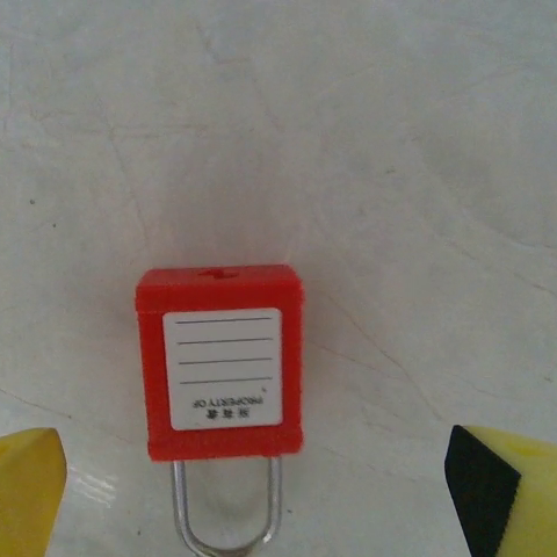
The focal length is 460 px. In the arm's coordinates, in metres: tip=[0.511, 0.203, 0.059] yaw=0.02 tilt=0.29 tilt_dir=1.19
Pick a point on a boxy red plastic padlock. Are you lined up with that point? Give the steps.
Boxy red plastic padlock: pixel (222, 327)
Spot straight below the gripper: (246, 410)
Offset right in the image ≈ -0.006 m
Offset up in the image ≈ 0.021 m
Image right, in the arm's axes = (cos(yaw), sin(yaw)) = (cos(0.02), sin(0.02)) = (1.000, 0.020)
Image up, in the arm's axes = (-sin(yaw), cos(yaw)) = (-0.020, 1.000)
Move = offset right × image right + offset up × image up = -0.006 × (1.000, 0.020) + 0.021 × (-0.020, 1.000) = (-0.006, 0.021) m
Goal = tip + move = (0.511, 0.203) + (-0.006, 0.021) = (0.505, 0.224) m
Distance to move = √((-0.006)² + 0.021²) = 0.022 m
Lined up (within 0.02 m)? 0.022 ≥ 0.02, so no
